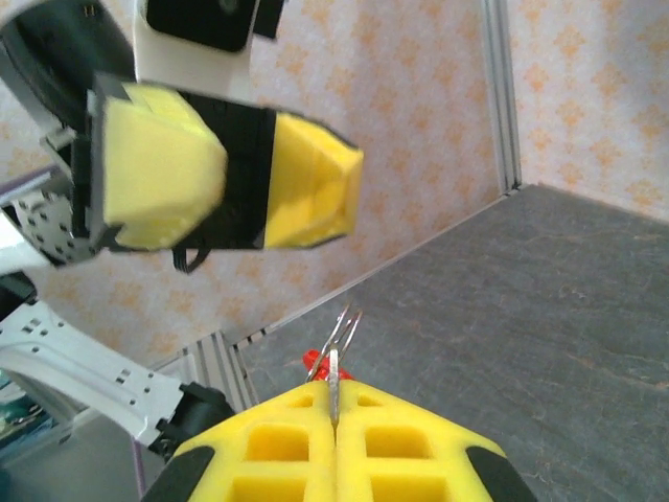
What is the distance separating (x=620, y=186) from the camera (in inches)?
28.28

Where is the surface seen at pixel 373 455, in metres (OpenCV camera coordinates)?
(0.006, 0.037, 0.072)

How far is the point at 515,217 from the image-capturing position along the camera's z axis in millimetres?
809

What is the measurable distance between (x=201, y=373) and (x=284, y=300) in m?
0.214

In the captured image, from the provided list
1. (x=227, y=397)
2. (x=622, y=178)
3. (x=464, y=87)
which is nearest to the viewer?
(x=227, y=397)

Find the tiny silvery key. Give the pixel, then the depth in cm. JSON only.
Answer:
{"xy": [332, 384], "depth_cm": 8.5}

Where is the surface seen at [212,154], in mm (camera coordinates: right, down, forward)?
(-34, -25, 109)

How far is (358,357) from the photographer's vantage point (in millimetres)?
638

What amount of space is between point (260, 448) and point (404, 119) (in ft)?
2.597

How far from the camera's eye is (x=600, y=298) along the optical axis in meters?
0.581

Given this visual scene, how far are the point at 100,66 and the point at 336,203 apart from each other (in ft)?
0.540

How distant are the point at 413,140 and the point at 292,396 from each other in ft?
2.617

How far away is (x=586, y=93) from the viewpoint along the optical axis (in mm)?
697

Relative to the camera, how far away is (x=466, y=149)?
2.900ft

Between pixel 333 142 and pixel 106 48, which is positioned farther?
pixel 106 48

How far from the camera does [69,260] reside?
10.89 inches

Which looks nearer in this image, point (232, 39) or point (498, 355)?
point (232, 39)

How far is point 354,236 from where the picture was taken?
0.856 m
